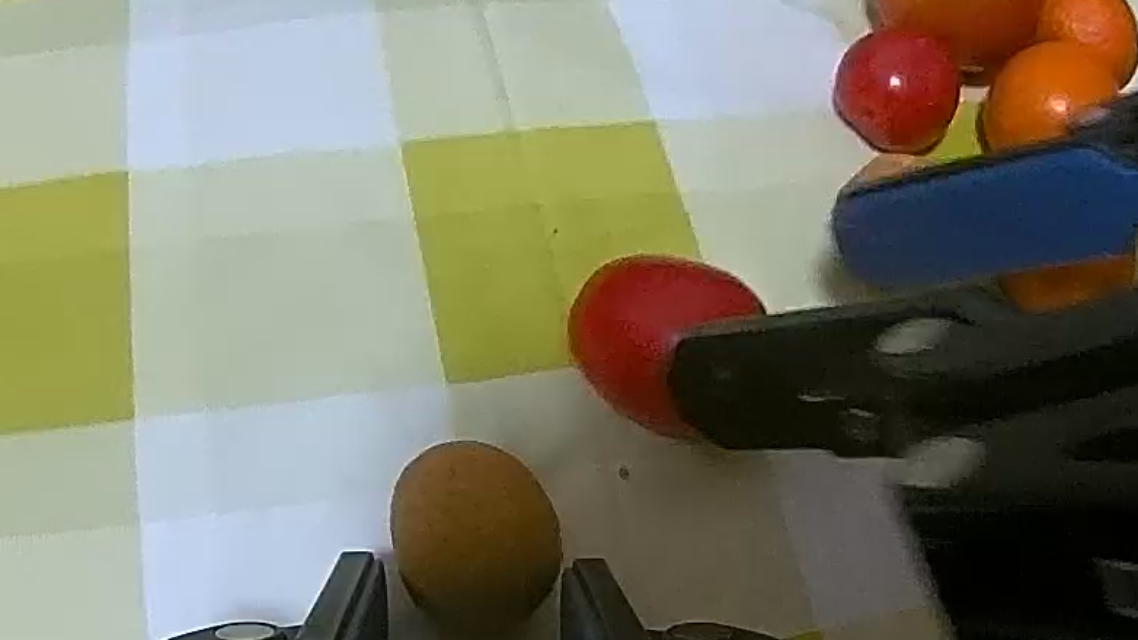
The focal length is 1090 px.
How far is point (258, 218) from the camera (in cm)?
21.2
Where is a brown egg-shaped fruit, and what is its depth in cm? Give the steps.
Position in the image: (479, 543)
Endpoints: (460, 440), (493, 635)
Span in the image = sqrt((493 - 460)^2 + (635 - 440)^2) = 198 px
Real span ≈ 3.1 cm
Distance from the camera = focal length * real span / span in the image = 1090 * 3.1 / 198 = 17.1 cm
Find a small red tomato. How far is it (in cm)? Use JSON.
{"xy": [900, 83], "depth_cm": 22.3}
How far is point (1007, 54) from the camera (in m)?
0.232
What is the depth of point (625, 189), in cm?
22.5
